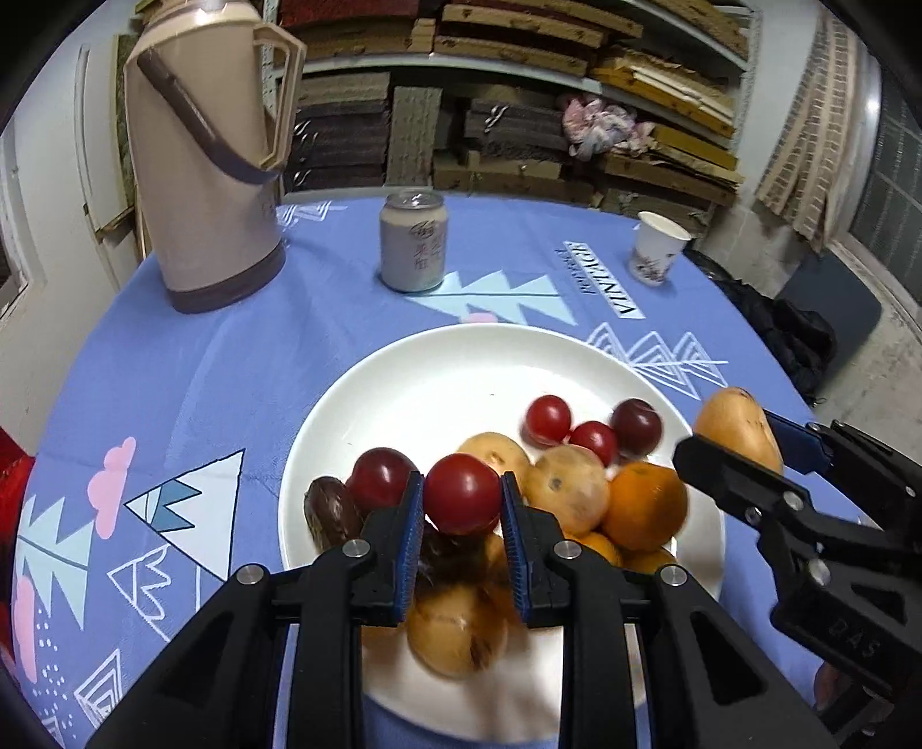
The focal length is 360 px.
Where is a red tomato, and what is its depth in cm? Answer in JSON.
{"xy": [462, 492], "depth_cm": 11.0}
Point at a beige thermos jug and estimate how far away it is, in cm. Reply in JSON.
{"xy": [206, 159], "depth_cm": 19.4}
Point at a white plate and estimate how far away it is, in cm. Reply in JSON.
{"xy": [433, 388], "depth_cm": 24.0}
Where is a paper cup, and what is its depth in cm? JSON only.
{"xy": [661, 243], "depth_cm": 36.4}
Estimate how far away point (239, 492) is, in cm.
18.7
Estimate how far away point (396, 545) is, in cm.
8.2
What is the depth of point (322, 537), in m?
0.135
